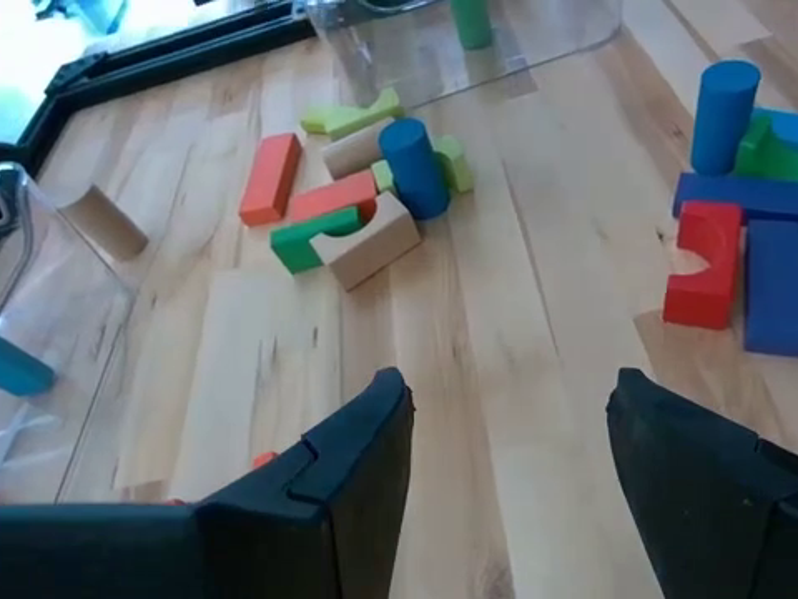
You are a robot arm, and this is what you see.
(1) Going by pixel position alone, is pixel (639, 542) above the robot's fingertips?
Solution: No
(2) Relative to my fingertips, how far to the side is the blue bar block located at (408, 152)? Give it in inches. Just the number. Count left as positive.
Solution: 1.6
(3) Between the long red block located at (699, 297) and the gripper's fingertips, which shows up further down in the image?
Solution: The gripper's fingertips
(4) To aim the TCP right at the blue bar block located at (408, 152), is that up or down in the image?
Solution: up
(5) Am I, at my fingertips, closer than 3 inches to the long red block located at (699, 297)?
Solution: No
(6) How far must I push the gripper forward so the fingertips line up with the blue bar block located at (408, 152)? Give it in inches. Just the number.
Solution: 9.4
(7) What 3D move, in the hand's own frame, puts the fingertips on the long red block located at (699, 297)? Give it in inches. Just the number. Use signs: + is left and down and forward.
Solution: -4.1, 1.1, 5.8
